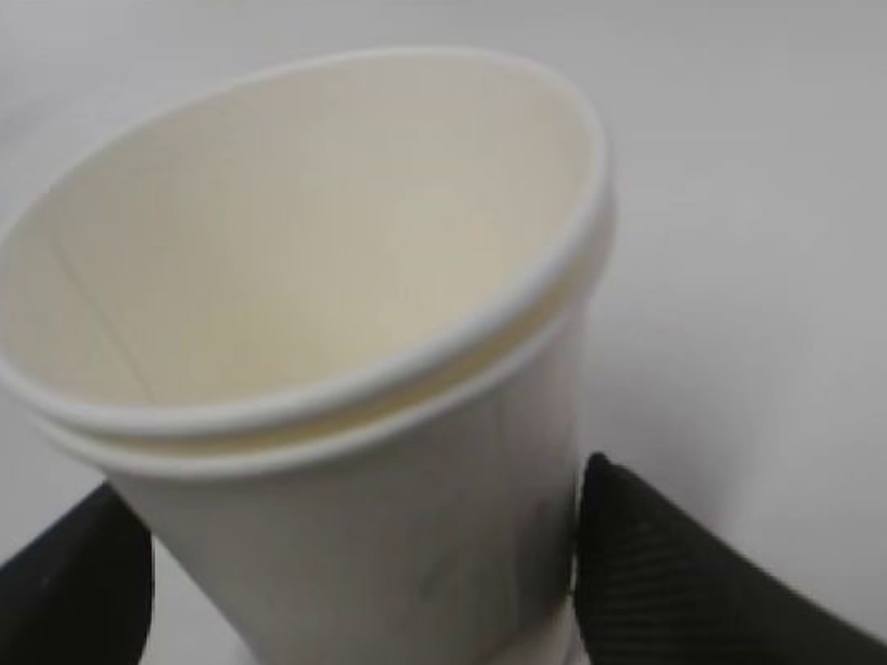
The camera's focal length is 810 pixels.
how far left or right do the fingers have to go to be in line with the cup seen at (335, 362)
Give it in mm. Answer: 4 millimetres to the left
Along the viewing direction, how far away is the cup seen at (335, 362) (mm)? Answer: 139 millimetres
What is the up/down distance the TCP must travel in the tool frame to align with the cup seen at (335, 362) (mm)? Answer: 13 millimetres up
